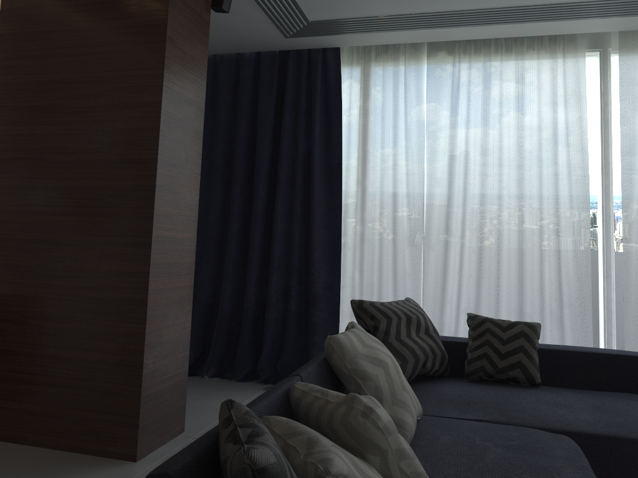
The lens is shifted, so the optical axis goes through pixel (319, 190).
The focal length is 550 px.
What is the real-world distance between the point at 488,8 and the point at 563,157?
1176 mm

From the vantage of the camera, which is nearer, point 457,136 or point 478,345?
point 478,345

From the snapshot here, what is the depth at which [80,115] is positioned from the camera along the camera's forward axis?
9.27 ft

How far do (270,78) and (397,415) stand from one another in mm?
3003

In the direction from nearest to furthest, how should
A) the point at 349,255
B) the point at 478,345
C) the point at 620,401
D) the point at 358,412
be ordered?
the point at 358,412 → the point at 620,401 → the point at 478,345 → the point at 349,255

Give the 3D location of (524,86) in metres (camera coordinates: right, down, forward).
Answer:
(1.46, -0.73, 3.91)

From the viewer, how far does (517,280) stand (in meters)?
3.78

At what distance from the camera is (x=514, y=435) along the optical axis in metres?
2.16

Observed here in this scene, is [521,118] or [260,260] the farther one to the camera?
[260,260]

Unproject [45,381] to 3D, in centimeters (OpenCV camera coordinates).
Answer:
(-135, 94, 270)

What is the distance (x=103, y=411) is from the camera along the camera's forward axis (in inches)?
103

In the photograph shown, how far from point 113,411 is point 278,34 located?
2.68 meters

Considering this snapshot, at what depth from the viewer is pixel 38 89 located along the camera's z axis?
9.55 ft

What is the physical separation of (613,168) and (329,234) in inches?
81.5

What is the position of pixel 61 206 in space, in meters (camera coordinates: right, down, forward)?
(-1.31, 0.08, 2.79)

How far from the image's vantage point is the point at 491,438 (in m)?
2.09

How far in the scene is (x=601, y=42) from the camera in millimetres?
3904

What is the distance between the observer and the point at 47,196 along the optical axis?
2.82m

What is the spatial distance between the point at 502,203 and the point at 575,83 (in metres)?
0.97

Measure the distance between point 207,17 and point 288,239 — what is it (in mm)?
1751

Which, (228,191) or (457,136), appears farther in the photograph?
(228,191)

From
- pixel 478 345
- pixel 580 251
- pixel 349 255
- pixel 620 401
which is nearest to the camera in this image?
pixel 620 401

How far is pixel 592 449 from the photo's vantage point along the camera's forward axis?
226 cm
